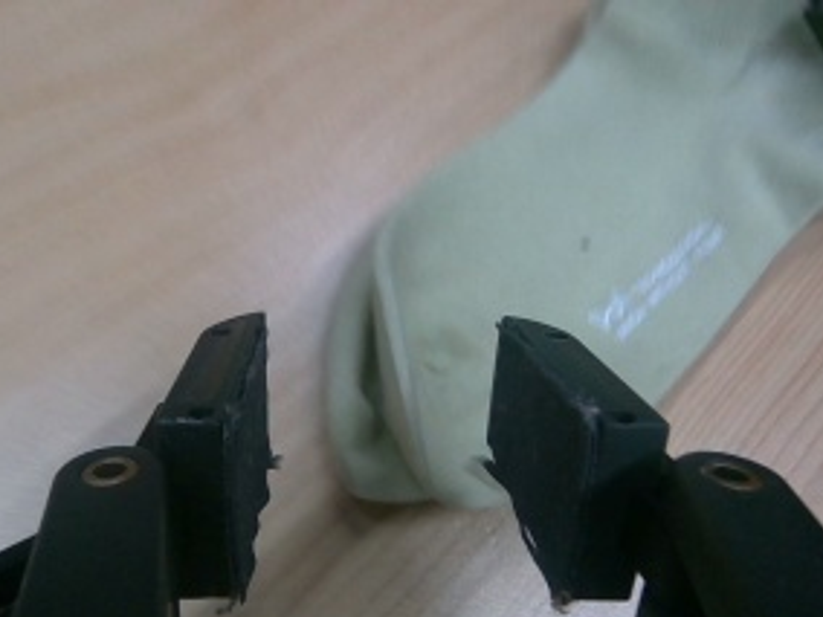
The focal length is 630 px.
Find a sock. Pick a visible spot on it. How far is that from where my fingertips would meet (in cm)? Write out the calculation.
Where the fingertips would meet: at (378, 389), depth ~ 11.4 cm
Sock: at (607, 186), depth ~ 17.6 cm
Ahead = object depth - fingertip depth = 17.6 - 11.4 = 6.2 cm
Right of the fingertips ~ 7.0 cm
Down from the fingertips ~ -5.3 cm
Distance = sqrt(ahead**2 + right**2 + down**2) = sqrt(6.2**2 + 7.0**2 + (-5.3)**2) = 10.7 cm
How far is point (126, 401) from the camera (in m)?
0.146
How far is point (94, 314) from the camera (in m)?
0.155
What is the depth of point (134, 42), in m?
0.194
